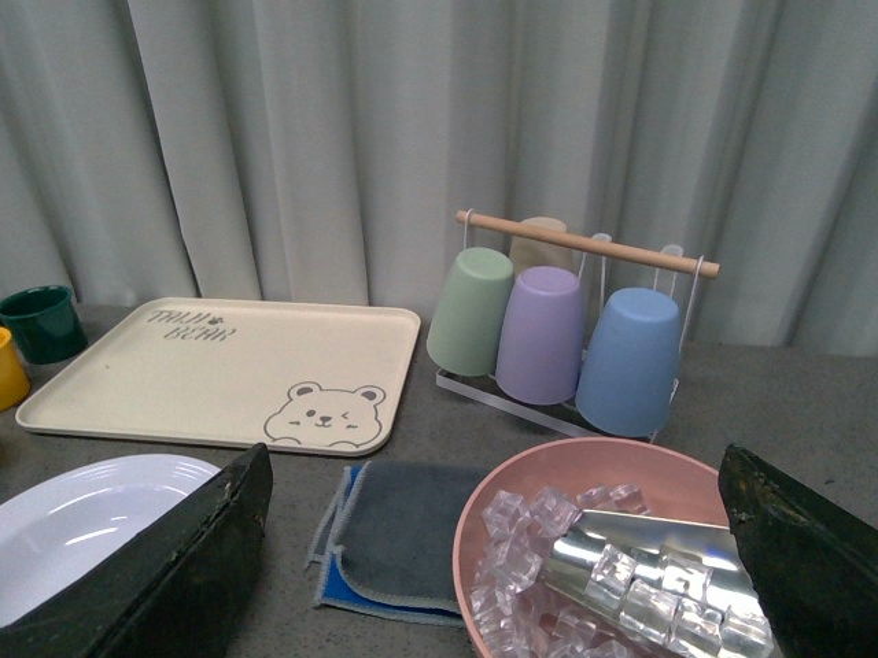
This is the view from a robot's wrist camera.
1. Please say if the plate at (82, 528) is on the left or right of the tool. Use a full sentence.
With respect to the fingers, the plate at (82, 528) is located on the left.
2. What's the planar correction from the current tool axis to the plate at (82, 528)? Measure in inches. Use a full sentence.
Aligning the claw with the plate at (82, 528) in the gripper's frame takes 11.1 inches left and 10.5 inches down.
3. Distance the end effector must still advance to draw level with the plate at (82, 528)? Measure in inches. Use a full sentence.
Moving straight along its axis, the tool tip reaches the level of the plate at (82, 528) after 8.2 inches.
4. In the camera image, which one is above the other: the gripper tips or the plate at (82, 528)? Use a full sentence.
In the camera image, the gripper tips are above the plate at (82, 528).
